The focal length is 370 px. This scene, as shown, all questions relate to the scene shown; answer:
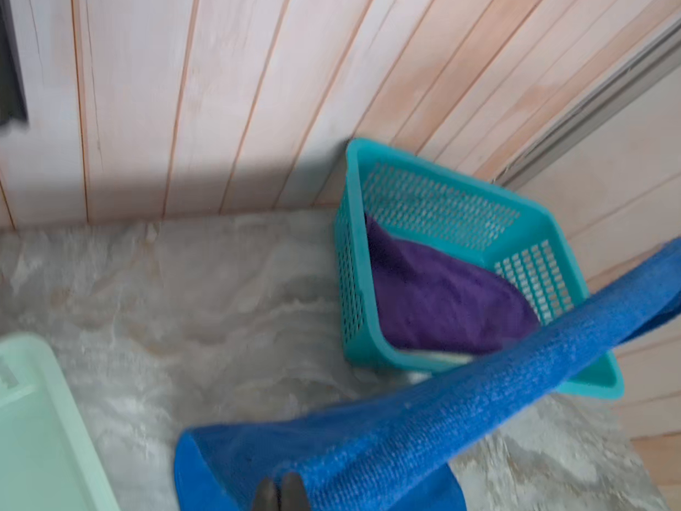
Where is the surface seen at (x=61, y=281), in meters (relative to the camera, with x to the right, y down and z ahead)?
(-0.258, 0.022, 0.305)

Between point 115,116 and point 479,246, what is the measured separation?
53.4 cm

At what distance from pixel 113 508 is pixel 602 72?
75.7 centimetres

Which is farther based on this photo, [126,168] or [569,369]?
[126,168]

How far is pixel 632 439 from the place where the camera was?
26.69 inches

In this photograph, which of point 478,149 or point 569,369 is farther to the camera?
point 478,149

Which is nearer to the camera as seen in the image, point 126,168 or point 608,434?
point 126,168

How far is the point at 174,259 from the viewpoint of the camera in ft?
1.222

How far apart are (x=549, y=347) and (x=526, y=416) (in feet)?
1.426

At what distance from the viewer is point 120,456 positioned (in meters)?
0.267

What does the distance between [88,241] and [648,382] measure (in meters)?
0.822

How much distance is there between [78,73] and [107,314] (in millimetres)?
188

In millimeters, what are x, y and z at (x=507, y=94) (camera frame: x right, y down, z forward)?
(212, -195, 550)

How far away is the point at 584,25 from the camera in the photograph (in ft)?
1.653

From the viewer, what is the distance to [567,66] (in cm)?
56.5

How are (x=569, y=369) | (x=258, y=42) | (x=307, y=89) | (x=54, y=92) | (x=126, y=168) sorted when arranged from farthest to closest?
1. (x=307, y=89)
2. (x=126, y=168)
3. (x=258, y=42)
4. (x=54, y=92)
5. (x=569, y=369)

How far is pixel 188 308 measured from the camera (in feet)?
1.166

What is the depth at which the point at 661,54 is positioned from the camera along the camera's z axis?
59.7 centimetres

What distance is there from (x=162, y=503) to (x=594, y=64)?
0.717m

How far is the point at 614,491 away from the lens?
0.549 metres

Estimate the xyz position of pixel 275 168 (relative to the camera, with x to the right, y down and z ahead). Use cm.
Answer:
(-8.0, -9.3, 43.2)

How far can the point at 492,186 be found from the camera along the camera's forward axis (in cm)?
55.7

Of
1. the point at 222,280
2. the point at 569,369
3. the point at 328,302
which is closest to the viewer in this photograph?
the point at 569,369
